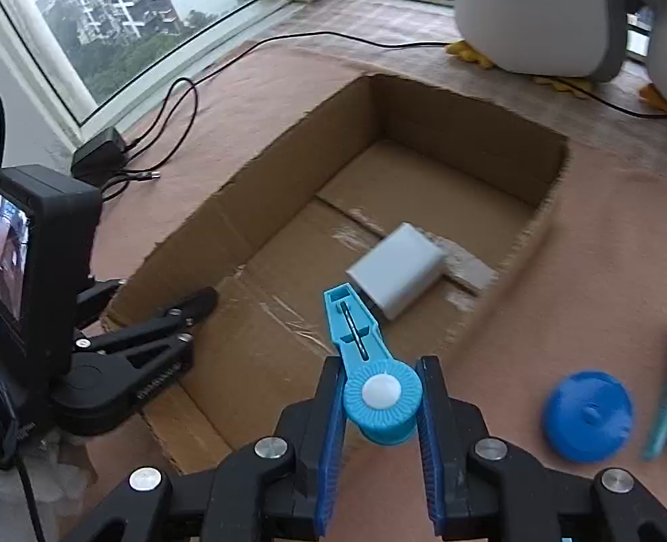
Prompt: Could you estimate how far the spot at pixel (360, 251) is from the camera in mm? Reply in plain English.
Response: 275 millimeters or so.

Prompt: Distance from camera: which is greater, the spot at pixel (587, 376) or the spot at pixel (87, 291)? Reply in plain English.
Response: The spot at pixel (87, 291) is further away.

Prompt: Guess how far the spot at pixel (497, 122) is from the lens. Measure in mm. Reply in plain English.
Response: The depth is 235 millimeters.

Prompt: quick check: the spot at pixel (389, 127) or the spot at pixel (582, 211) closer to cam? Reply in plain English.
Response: Going with the spot at pixel (582, 211).

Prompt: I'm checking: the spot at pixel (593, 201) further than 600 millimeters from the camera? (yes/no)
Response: No

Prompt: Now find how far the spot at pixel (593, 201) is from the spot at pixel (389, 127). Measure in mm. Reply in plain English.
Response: Around 167 millimeters, point to point.

